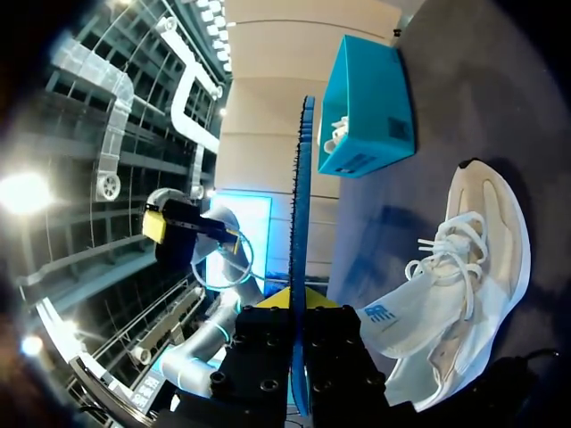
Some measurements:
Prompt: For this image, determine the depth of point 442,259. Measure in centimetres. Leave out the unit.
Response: 12.4

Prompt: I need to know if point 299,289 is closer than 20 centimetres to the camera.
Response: yes

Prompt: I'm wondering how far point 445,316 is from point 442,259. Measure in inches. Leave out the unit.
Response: 2.2

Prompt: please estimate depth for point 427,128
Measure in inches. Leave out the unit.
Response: 9.6

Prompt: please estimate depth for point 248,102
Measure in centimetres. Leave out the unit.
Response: 183.4

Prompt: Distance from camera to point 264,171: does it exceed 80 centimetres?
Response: yes

